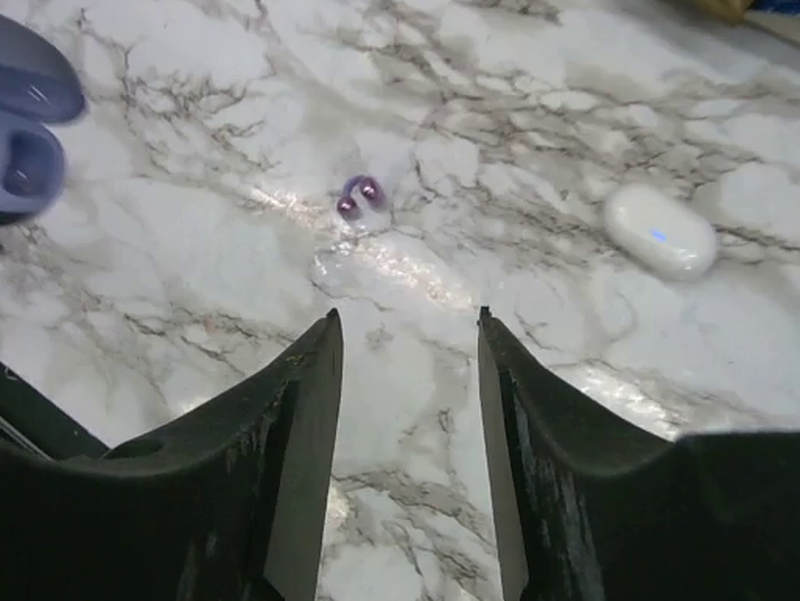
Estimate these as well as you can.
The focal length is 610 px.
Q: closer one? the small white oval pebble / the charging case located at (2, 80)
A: The charging case.
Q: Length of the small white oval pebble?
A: 6.5 centimeters.
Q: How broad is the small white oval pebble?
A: 3.8 centimeters.
